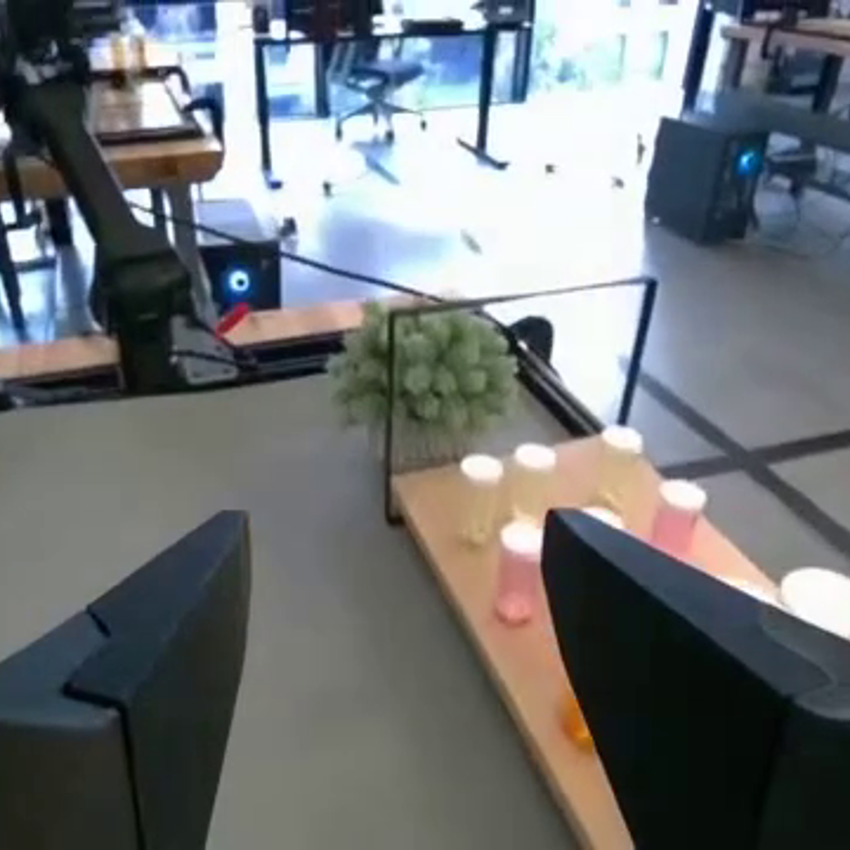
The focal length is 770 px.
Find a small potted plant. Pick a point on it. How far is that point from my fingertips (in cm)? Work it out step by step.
Where the fingertips would meet: at (412, 557), depth: about 10.9 cm
Small potted plant: at (454, 364), depth: about 58.4 cm
Ahead = object depth - fingertip depth = 58.4 - 10.9 = 47.5 cm
Right of the fingertips: about 7.8 cm
Down from the fingertips: about -6.6 cm
Distance = sqrt(ahead^2 + right^2 + down^2) = sqrt(47.5^2 + 7.8^2 + (-6.6)^2) = 48.6 cm
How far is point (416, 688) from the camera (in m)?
0.469
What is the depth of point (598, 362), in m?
2.634
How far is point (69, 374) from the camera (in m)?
0.766
